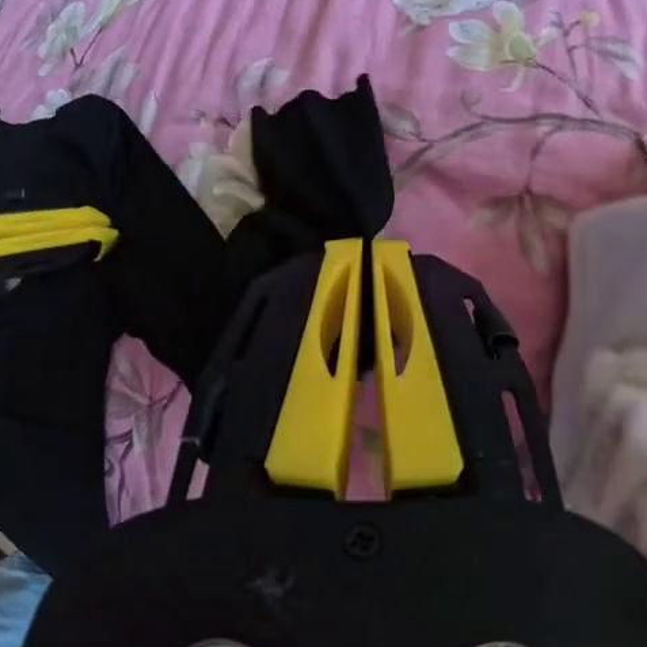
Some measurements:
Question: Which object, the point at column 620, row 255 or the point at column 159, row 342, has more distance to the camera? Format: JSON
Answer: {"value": "point at column 159, row 342"}

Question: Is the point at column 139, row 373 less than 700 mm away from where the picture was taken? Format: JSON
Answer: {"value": true}

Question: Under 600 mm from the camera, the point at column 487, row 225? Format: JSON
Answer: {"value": true}

